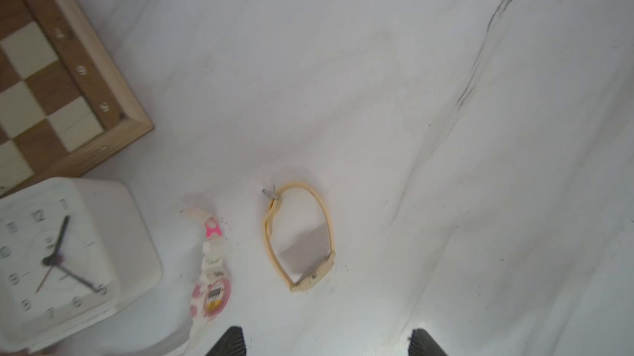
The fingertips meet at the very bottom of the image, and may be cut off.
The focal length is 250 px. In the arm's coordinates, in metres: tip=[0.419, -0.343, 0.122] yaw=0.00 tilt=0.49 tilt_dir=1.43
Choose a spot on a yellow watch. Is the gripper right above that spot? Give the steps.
Yellow watch: at (302, 237)
Spot straight below the gripper: (325, 275)
Offset right in the image ≈ -0.018 m
Offset up in the image ≈ 0.027 m
Image right, in the arm's axes = (cos(yaw), sin(yaw)) = (cos(0.00), sin(0.00)) = (1.000, 0.000)
Image up, in the arm's axes = (-sin(yaw), cos(yaw)) = (0.000, 1.000)
Move = offset right × image right + offset up × image up = -0.018 × (1.000, 0.000) + 0.027 × (0.000, 1.000) = (-0.018, 0.027) m
New position = tip + move = (0.419, -0.343) + (-0.018, 0.027) = (0.401, -0.316) m
Distance to move = √((-0.018)² + 0.027²) = 0.032 m
Lined up (within 0.02 m)? 0.032 ≥ 0.02, so no
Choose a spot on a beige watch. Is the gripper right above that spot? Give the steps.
Beige watch: at (310, 279)
Spot straight below the gripper: (325, 275)
Offset right in the image ≈ -0.012 m
Offset up in the image ≈ -0.002 m
Image right, in the arm's axes = (cos(yaw), sin(yaw)) = (cos(0.00), sin(0.00)) = (1.000, 0.000)
Image up, in the arm's axes = (-sin(yaw), cos(yaw)) = (0.000, 1.000)
Move = offset right × image right + offset up × image up = -0.012 × (1.000, 0.000) + (-0.002) × (0.000, 1.000) = (-0.012, -0.002) m
New position = tip + move = (0.419, -0.343) + (-0.012, -0.002) = (0.407, -0.345) m
Distance to move = √((-0.012)² + (-0.002)²) = 0.012 m
Lined up (within 0.02 m)? 0.012 < 0.02, so yes
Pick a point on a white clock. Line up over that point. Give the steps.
White clock: at (60, 257)
Spot straight below the gripper: (325, 275)
Offset right in the image ≈ -0.167 m
Offset up in the image ≈ 0.021 m
Image right, in the arm's axes = (cos(yaw), sin(yaw)) = (cos(0.00), sin(0.00)) = (1.000, 0.000)
Image up, in the arm's axes = (-sin(yaw), cos(yaw)) = (0.000, 1.000)
Move = offset right × image right + offset up × image up = -0.167 × (1.000, 0.000) + 0.021 × (0.000, 1.000) = (-0.167, 0.021) m
New position = tip + move = (0.419, -0.343) + (-0.167, 0.021) = (0.252, -0.322) m
Distance to move = √((-0.167)² + 0.021²) = 0.168 m
Lined up to begin with (within 0.02 m)? 0.168 ≥ 0.02, so no
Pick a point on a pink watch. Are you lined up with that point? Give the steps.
Pink watch: at (212, 295)
Spot straight below the gripper: (325, 275)
Offset right in the image ≈ -0.081 m
Offset up in the image ≈ -0.009 m
Image right, in the arm's axes = (cos(yaw), sin(yaw)) = (cos(0.00), sin(0.00)) = (1.000, 0.000)
Image up, in the arm's axes = (-sin(yaw), cos(yaw)) = (0.000, 1.000)
Move = offset right × image right + offset up × image up = -0.081 × (1.000, 0.000) + (-0.009) × (0.000, 1.000) = (-0.081, -0.009) m
New position = tip + move = (0.419, -0.343) + (-0.081, -0.009) = (0.338, -0.352) m
Distance to move = √((-0.081)² + (-0.009)²) = 0.081 m
Lined up (within 0.02 m)? 0.081 ≥ 0.02, so no
